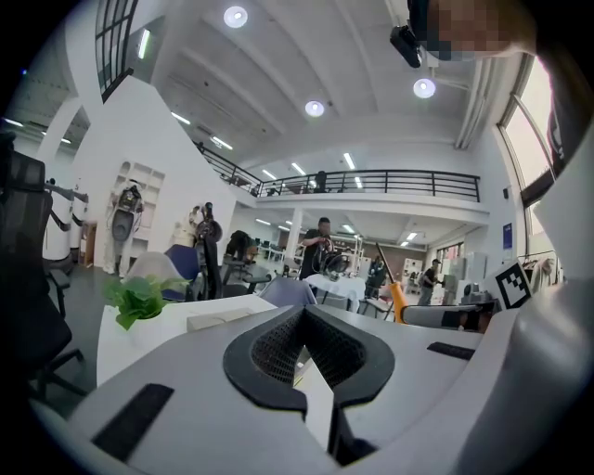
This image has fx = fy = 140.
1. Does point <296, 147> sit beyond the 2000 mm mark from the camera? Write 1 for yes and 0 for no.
1
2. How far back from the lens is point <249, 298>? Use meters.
approximately 0.70 m
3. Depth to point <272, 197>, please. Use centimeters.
approximately 494 cm
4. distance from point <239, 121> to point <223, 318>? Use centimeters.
approximately 688 cm
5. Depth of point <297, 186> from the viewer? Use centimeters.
approximately 507 cm
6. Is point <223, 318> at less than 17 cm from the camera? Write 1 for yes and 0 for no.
0
